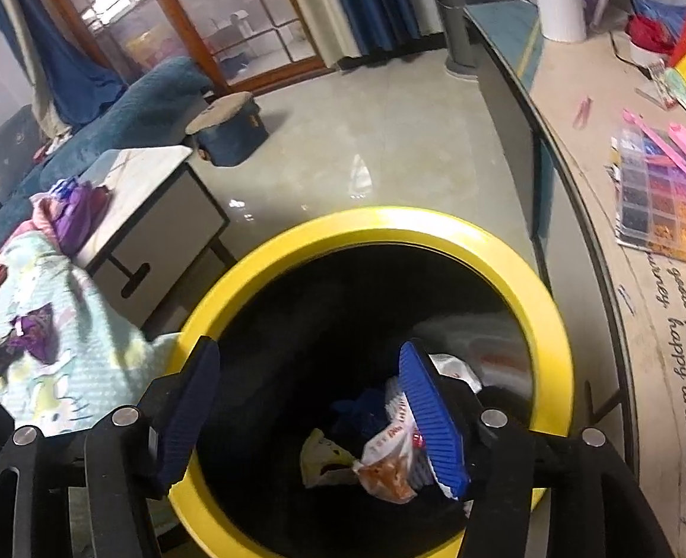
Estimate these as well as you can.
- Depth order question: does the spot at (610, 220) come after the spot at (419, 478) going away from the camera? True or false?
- False
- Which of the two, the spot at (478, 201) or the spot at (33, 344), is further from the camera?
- The spot at (478, 201)
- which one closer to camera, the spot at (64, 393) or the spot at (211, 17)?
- The spot at (64, 393)
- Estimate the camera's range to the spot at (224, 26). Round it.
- Around 182 centimeters
